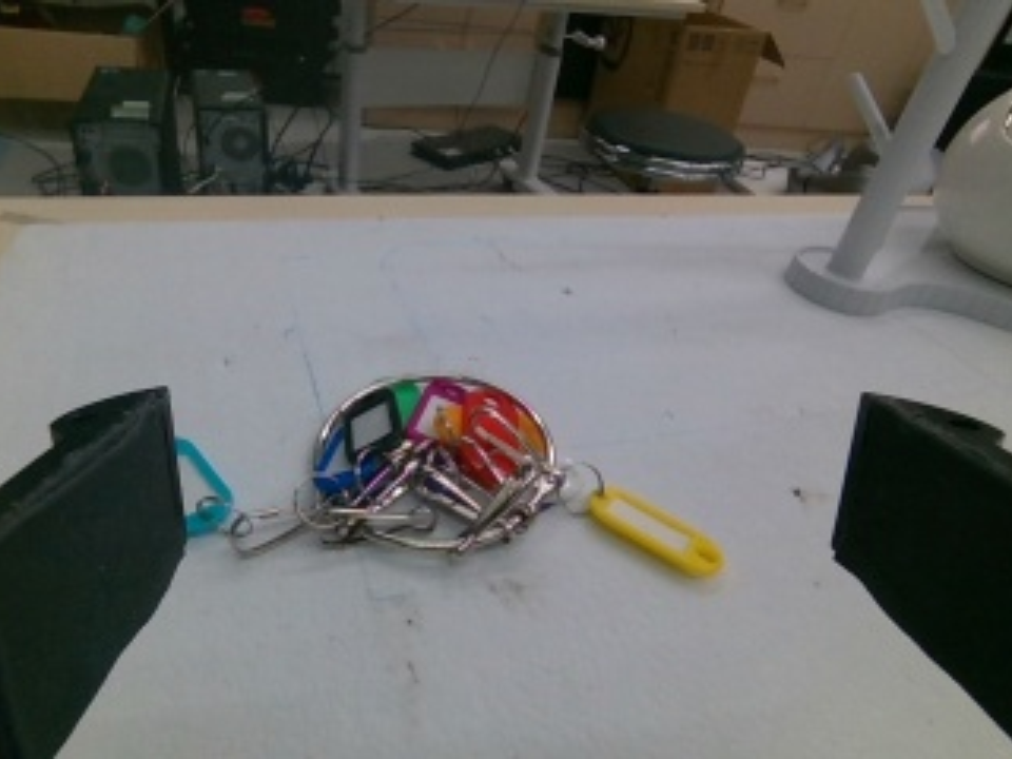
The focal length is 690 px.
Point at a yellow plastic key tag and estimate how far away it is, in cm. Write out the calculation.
Position in the image: (624, 513)
Endpoints: (592, 493), (720, 568)
Apparent span = √((720 − 592)² + (568 − 493)²) = 148 px
True span ≈ 4.7 cm
Depth = focal length × true span ÷ apparent span = 690 × 4.7 ÷ 148 = 21.9 cm
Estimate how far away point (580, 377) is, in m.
0.305
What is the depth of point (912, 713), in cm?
19.3
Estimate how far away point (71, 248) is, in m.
0.344
